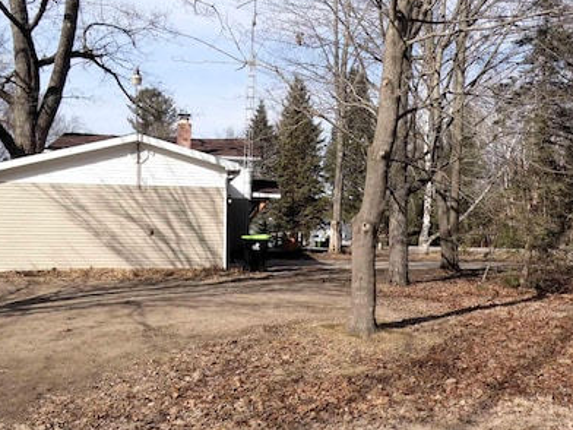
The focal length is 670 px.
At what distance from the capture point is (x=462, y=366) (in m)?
6.57

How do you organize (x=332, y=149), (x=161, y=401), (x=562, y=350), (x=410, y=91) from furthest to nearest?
1. (x=332, y=149)
2. (x=410, y=91)
3. (x=562, y=350)
4. (x=161, y=401)

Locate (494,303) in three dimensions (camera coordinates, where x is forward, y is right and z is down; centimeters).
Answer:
(1157, 366, 155)

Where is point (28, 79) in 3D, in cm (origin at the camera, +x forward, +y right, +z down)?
(1949, -733, -385)

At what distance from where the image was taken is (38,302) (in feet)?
39.2

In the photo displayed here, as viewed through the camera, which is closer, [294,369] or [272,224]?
[294,369]

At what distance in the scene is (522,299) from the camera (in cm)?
1246

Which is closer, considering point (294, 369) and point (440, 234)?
point (294, 369)

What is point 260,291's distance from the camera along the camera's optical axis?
13380mm

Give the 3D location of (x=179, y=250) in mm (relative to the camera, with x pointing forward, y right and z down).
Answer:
(18433, -2922, 982)

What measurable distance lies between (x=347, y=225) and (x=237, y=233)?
2373 centimetres

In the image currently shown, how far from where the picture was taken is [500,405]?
17.8 feet

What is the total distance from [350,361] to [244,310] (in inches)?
158

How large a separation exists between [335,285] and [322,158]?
34745mm

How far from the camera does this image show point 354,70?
1313 cm

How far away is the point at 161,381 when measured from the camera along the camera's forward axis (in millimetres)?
6286

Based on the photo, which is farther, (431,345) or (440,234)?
(440,234)

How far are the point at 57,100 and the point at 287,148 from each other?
2417 cm

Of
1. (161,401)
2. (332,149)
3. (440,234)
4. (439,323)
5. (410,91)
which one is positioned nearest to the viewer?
(161,401)

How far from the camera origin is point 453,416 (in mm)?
5187

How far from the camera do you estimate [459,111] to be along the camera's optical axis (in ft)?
39.9

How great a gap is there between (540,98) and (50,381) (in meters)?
10.4

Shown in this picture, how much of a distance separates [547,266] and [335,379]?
880 centimetres
